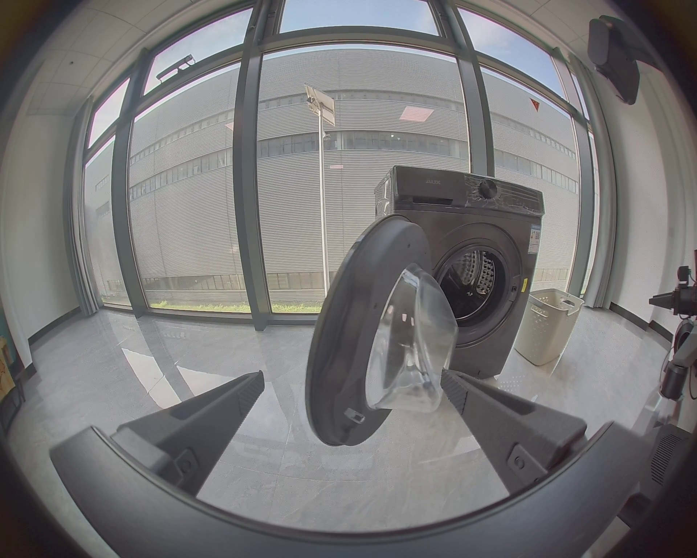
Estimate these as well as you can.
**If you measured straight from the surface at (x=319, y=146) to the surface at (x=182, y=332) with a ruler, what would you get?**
Estimated: 1574 millimetres.

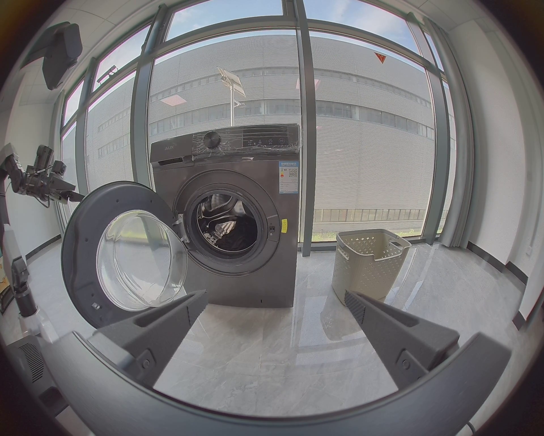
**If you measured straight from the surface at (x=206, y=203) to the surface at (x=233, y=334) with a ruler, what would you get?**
Estimated: 593 millimetres.

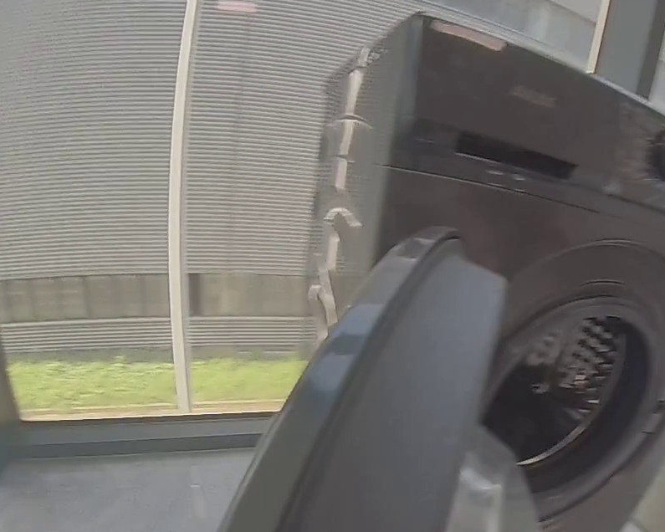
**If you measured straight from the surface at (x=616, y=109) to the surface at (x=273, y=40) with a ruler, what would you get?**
Estimated: 718 millimetres.

